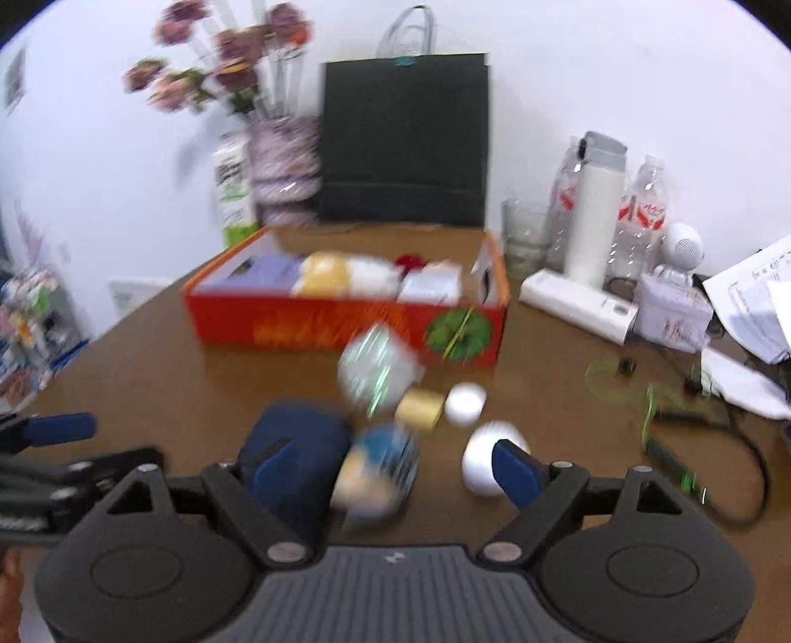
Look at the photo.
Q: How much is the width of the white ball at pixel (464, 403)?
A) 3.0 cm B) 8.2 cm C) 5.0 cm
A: A)
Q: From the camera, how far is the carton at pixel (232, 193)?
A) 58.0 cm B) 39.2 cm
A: A)
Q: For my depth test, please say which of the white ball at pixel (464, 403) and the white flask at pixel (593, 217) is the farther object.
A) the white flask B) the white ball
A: A)
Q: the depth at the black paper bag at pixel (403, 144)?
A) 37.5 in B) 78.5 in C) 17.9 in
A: C)
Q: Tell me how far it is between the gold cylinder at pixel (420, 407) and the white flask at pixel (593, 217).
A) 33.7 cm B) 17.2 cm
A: A)
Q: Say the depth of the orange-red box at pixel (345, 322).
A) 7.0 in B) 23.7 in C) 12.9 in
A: C)
